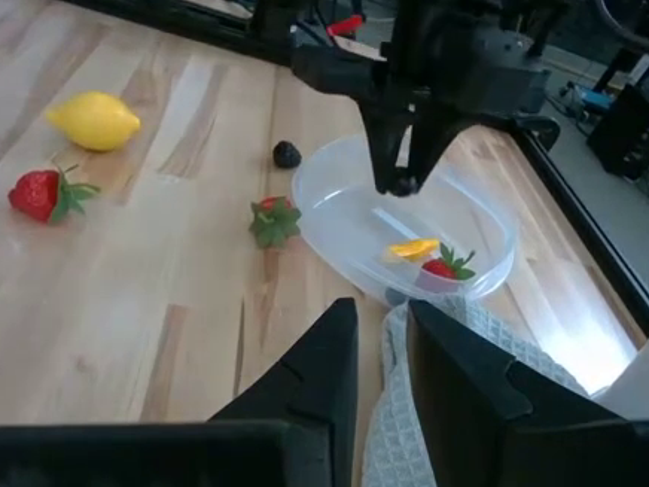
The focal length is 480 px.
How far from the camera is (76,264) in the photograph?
295 millimetres

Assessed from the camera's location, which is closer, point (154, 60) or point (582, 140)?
point (154, 60)

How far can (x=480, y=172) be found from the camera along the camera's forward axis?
562 millimetres

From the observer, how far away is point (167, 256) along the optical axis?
321 mm

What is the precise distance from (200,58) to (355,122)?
0.188 meters

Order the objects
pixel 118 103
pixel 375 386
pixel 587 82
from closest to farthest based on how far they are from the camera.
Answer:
pixel 375 386 → pixel 118 103 → pixel 587 82

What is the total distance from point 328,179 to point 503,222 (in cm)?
15.0

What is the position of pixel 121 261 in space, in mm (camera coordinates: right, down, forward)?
(-125, 11, 306)

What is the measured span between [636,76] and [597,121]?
48.7 cm

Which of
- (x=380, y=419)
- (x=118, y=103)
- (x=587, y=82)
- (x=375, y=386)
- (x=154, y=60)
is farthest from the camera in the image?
(x=587, y=82)

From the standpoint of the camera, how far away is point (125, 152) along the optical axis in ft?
1.266

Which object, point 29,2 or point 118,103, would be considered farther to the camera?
point 29,2

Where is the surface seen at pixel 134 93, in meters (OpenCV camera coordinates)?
(-0.174, -0.139, 0.455)

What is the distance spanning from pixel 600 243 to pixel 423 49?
1.072ft

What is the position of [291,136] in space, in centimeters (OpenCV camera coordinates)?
(-3.3, -10.7, 48.7)

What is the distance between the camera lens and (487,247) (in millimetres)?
419

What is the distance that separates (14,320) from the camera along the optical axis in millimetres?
258

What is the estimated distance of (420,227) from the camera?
0.428m

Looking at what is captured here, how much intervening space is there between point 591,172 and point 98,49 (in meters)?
3.257

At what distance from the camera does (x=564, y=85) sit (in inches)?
159.48

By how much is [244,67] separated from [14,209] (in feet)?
1.088

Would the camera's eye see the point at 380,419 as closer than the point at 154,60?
Yes

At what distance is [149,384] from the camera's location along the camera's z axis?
0.833ft
